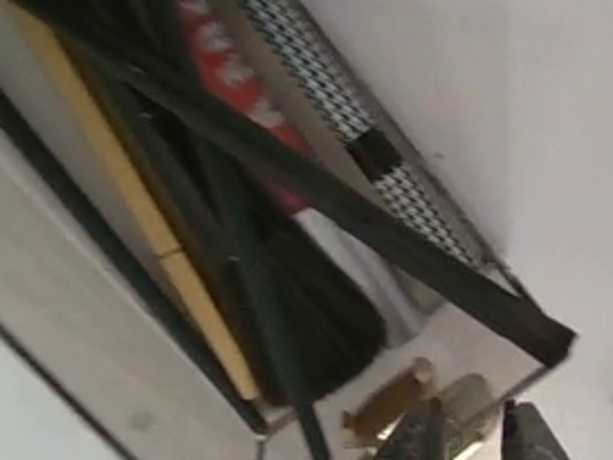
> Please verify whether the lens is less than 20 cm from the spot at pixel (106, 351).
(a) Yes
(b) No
b
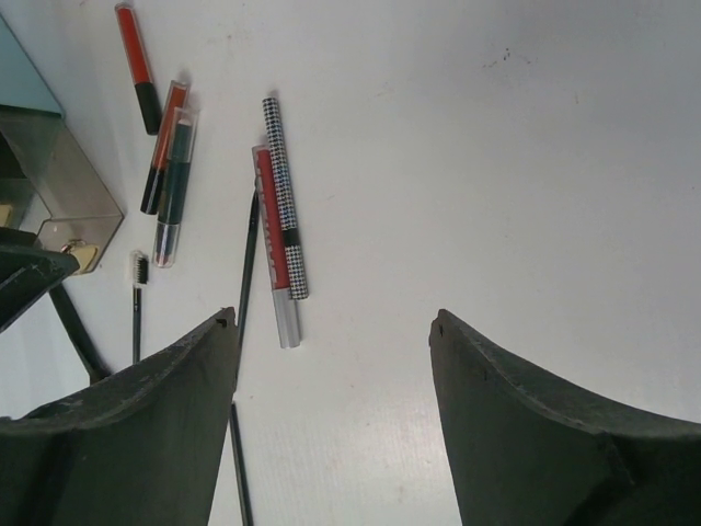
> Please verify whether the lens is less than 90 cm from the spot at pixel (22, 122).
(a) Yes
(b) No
a
